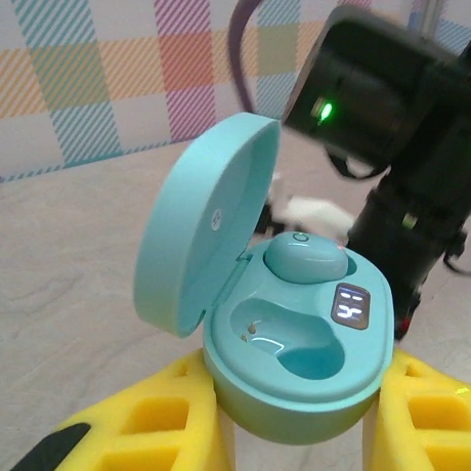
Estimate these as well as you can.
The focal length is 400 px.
**If columns are counted from the image's left edge, is the lid located at x=195, y=238's column number minus the small display located at x=352, y=299's positive or negative?**
Negative.

**Should the photographer's focus distance for the lid located at x=195, y=238 be set nearer or farther compared with that for the light blue earbud located at x=299, y=258?**
Nearer.

**If the image were rotated 180 degrees in its own plane, which side of the light blue earbud located at x=299, y=258 would the lid located at x=195, y=238 be on, left or right?**
Right.

